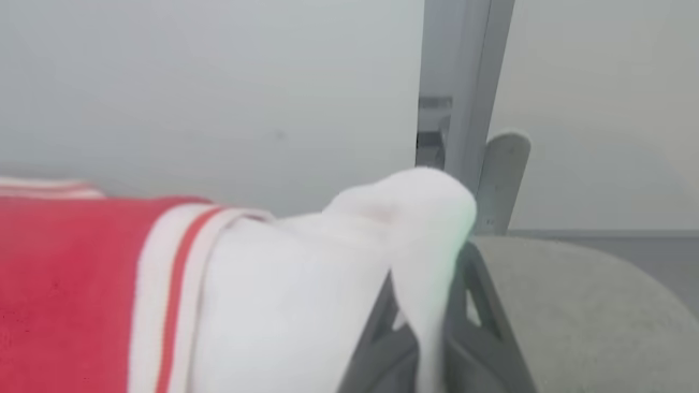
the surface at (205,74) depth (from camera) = 388 mm.
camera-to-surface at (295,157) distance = 457 mm.
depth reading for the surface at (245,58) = 380 mm.
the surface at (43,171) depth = 445 mm.
